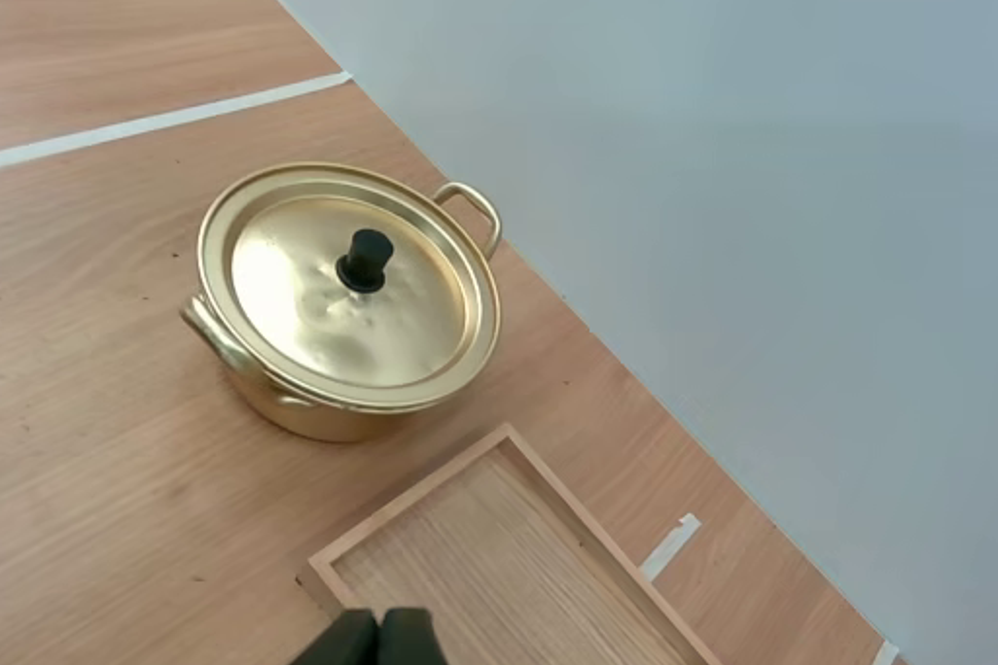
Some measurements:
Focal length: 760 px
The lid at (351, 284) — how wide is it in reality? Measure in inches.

6.7

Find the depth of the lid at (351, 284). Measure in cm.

40.3

